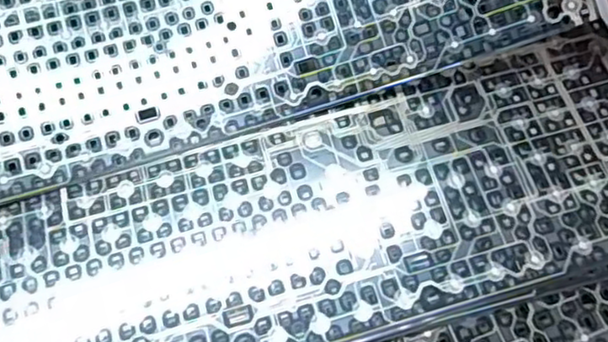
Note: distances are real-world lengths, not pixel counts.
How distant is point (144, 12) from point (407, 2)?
0.13 m

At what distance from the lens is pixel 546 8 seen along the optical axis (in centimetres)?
30.8

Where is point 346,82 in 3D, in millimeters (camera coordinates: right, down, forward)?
(21, -45, 323)

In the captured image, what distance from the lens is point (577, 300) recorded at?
11.67 inches

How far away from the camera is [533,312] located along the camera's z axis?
29.4cm

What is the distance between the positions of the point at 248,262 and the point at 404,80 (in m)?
0.12

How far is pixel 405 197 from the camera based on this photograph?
0.31m

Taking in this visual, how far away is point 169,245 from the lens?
301 millimetres

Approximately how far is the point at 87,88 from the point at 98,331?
0.369 ft

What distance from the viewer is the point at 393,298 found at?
29.3 cm

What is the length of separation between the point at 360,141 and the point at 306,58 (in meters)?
0.05

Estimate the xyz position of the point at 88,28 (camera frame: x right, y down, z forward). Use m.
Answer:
(-0.109, -0.072, 0.319)

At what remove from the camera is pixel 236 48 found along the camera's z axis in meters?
0.32

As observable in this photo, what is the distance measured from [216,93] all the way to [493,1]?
143 millimetres

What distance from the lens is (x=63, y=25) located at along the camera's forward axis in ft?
1.04

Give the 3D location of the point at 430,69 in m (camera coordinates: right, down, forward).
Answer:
(0.062, -0.051, 0.320)

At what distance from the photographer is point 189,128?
318 millimetres

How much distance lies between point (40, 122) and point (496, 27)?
22.6 cm
